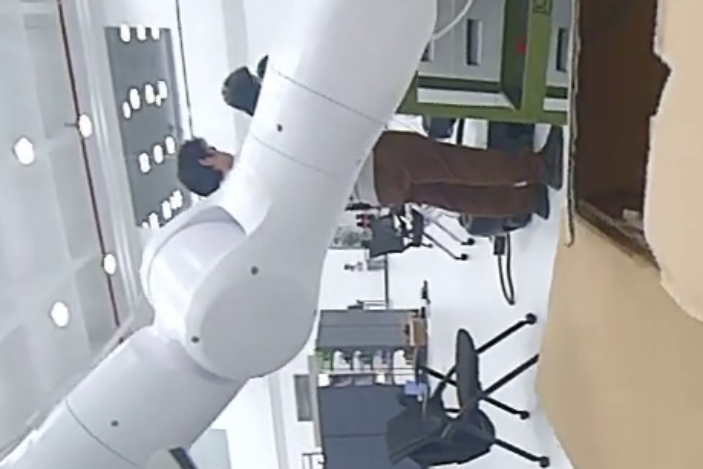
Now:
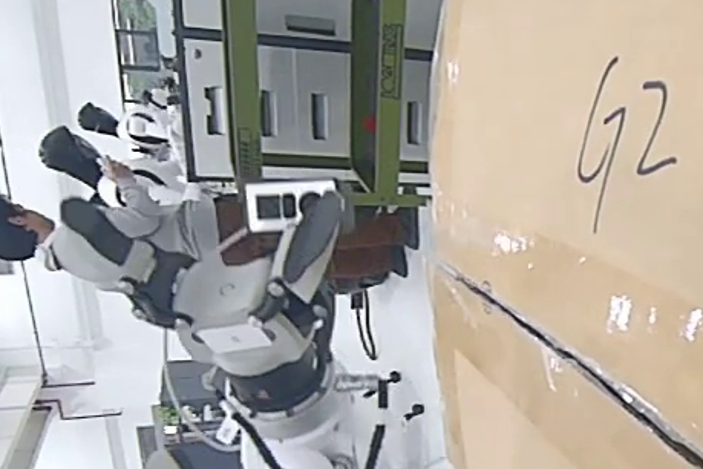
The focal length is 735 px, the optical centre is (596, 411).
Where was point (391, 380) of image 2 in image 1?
[526, 323]
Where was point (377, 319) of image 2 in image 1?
[516, 264]
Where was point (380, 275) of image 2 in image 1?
[523, 216]
